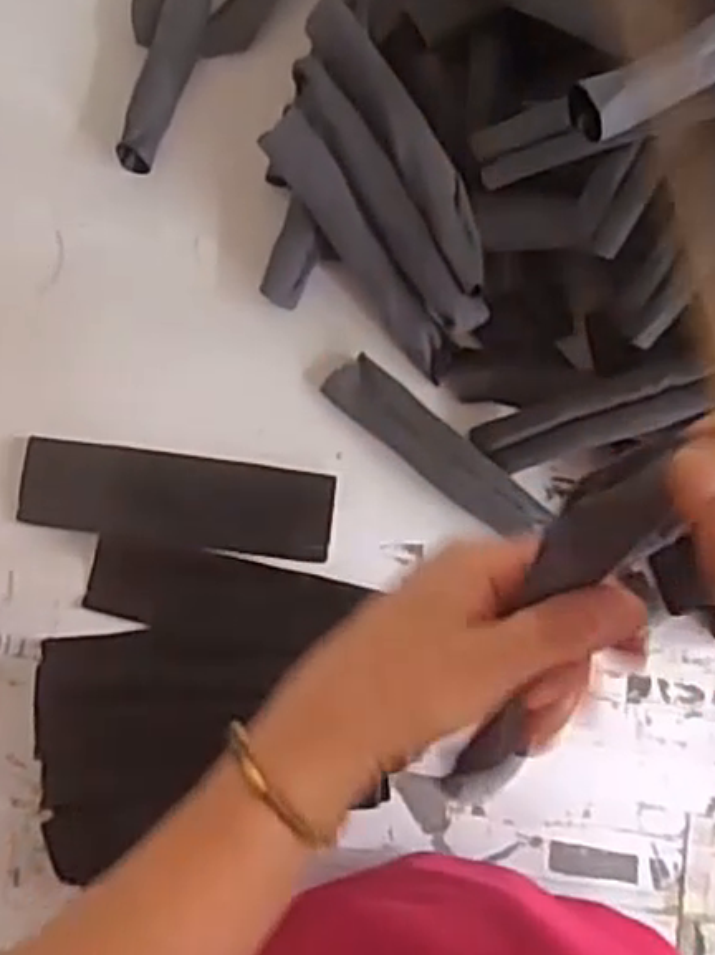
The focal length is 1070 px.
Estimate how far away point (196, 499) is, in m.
0.645
